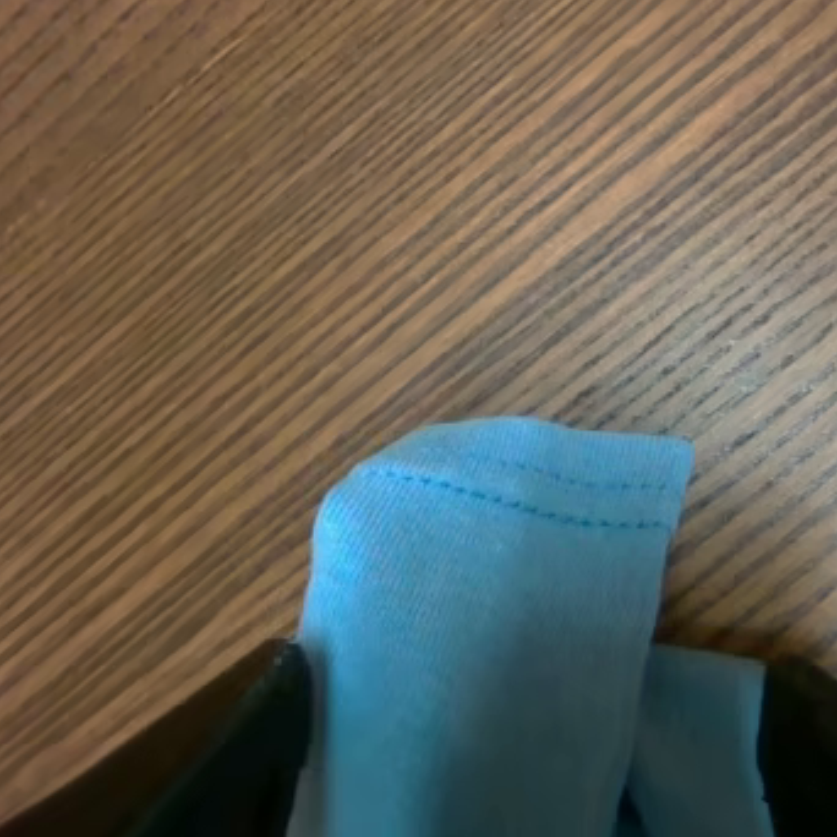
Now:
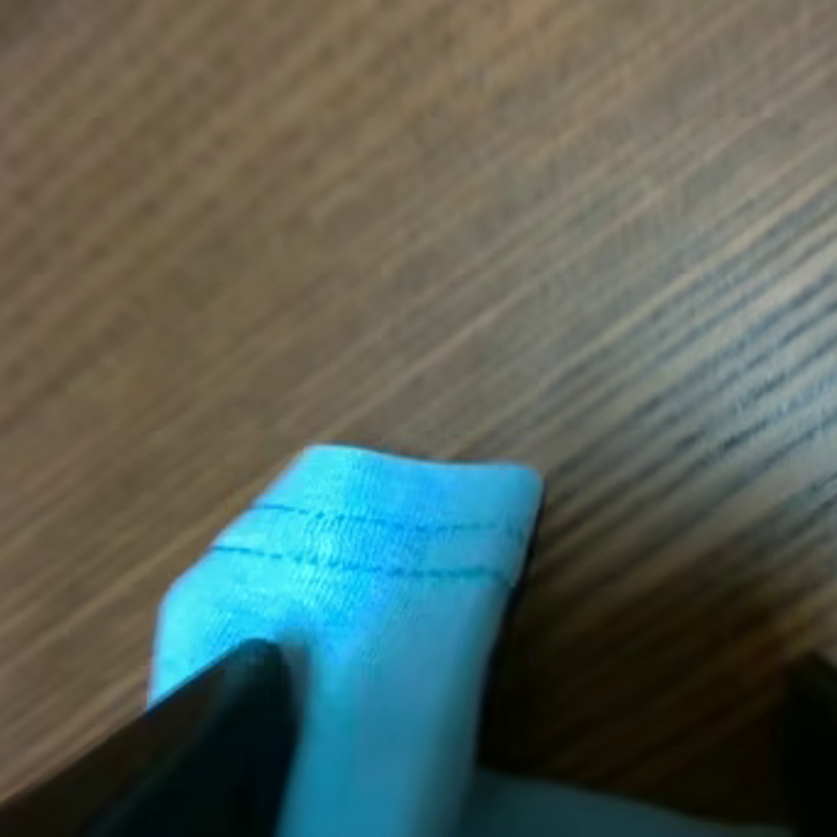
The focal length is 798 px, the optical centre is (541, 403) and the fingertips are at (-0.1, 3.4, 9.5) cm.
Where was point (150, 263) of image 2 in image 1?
[66, 120]
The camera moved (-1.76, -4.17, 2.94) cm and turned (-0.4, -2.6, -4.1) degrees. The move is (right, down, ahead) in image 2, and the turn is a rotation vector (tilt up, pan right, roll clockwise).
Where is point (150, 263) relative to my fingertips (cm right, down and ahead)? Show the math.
Same point in image 1: (66, 120)
Lens distortion: small
Corrected for the turn = (66, 120) rotated by (0.4, 2.6, 4.1) degrees = (134, 90)
Parallax in y = 90 - 263 = -173 px
Pixels from centre = 90 - 403 = -313 px
Depth = (focal length · move down - pixels from centre · move ahead) / parallax = (798 · (-4.17) - (-313) · 2.94) / (-173) = (-3327.66 - (-920.22)) / (-173) = -2407.44 / (-173) = 13.9 cm
Right of the camera = (x - centre x) · depth / focal length = (150 - 541) · 13.9 / 798 = -6.8 cm
Down from the camera = (y - centre y) · depth / focal length = (263 - 403) · 13.9 / 798 = -2.4 cm
Offset = (right, down, depth) - fingertips = (-6.8, -2.4, 13.9) - (-0.1, 3.4, 9.5) = (-6.7, -5.8, 4.4) cm
Between the fingers? no
